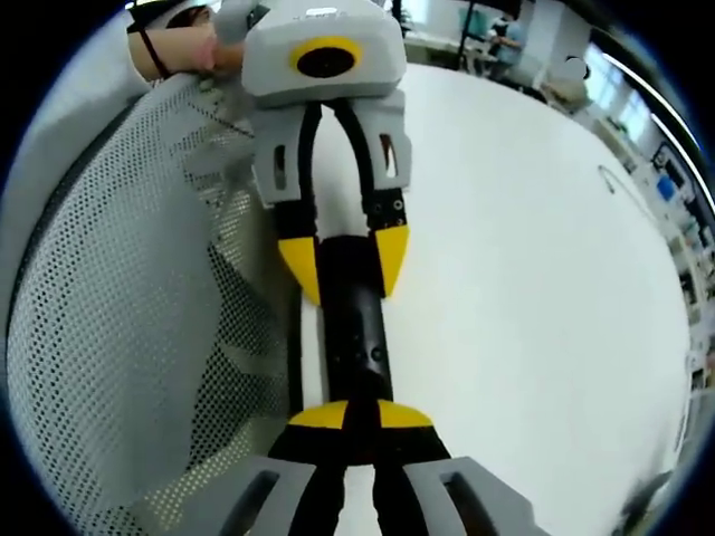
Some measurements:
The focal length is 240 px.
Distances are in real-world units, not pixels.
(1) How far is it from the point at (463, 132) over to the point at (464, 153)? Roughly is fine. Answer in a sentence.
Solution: The point at (463, 132) and the point at (464, 153) sit about 63 millimetres from each other.
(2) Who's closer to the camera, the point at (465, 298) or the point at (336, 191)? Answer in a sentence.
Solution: The point at (465, 298) and the point at (336, 191) differ in depth, and the closer of them is the point at (465, 298).
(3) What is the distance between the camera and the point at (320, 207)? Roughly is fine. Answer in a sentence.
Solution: The scene depth at the point at (320, 207) is 195 millimetres.
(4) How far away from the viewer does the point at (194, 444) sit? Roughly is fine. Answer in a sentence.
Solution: Seen from the camera, the point at (194, 444) lies at a depth of 90 millimetres.
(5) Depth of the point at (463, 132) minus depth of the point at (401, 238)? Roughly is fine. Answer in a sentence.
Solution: The point at (463, 132) is more remote from the camera than the point at (401, 238) by 127 millimetres.
